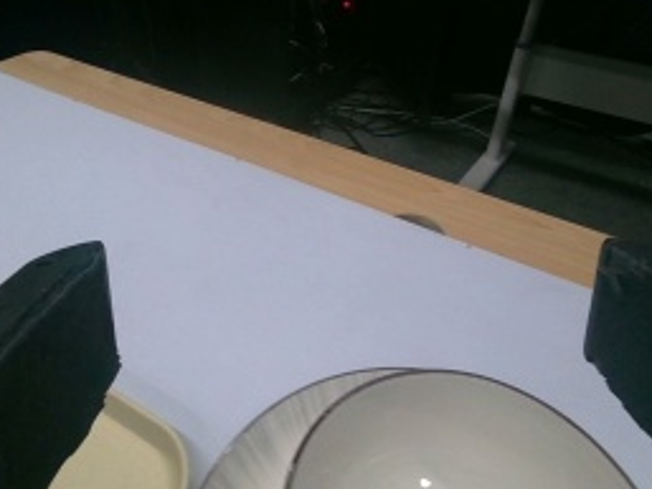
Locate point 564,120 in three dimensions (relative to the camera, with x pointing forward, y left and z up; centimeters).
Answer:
(204.4, -87.0, 45.6)

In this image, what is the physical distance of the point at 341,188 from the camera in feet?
1.531

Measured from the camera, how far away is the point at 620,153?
1949 mm

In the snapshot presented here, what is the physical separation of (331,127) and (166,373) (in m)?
1.700

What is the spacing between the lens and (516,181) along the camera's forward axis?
1.760 m

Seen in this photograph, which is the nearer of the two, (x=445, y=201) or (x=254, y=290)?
(x=254, y=290)

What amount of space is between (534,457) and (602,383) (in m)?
0.131

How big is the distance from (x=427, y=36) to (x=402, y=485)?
178.1cm

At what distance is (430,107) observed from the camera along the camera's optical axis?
6.282 feet

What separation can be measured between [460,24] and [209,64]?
31.06 inches

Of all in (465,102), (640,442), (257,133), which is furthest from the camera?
(465,102)

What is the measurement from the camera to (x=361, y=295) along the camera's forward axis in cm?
34.2

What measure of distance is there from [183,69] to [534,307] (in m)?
1.441

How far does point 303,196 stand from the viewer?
42.1 centimetres

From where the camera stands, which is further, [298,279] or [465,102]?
[465,102]

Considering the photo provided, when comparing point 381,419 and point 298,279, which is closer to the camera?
point 381,419

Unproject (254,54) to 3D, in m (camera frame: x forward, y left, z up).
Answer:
(1.711, 0.225, 0.600)

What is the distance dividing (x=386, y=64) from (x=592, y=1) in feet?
2.295

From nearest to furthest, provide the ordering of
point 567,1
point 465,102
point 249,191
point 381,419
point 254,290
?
point 381,419, point 254,290, point 249,191, point 567,1, point 465,102

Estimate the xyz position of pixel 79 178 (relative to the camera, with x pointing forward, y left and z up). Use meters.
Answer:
(0.424, 0.194, 0.052)

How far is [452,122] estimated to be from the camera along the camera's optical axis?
1.993 m

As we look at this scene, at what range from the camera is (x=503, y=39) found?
173.5 centimetres

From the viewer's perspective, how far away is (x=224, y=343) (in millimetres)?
307
